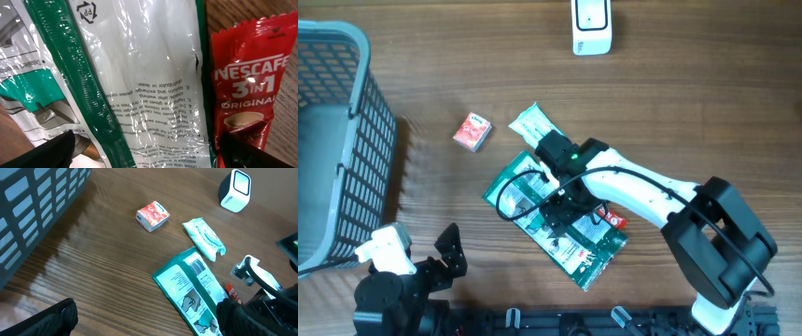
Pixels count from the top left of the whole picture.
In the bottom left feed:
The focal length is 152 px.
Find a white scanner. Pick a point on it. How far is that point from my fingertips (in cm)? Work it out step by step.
Where the fingertips would meet: pixel (147, 306), depth ~ 9.5 cm
White scanner: pixel (235, 191), depth ~ 50.9 cm
Ahead = object depth - fingertip depth = 50.9 - 9.5 = 41.4 cm
Right of the fingertips ~ 29.3 cm
Down from the fingertips ~ -24.2 cm
Straight-line distance = sqrt(ahead**2 + right**2 + down**2) = sqrt(41.4**2 + 29.3**2 + (-24.2)**2) = 56.2 cm
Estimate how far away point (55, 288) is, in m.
0.237
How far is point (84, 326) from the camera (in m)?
0.227
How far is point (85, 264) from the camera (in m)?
0.271
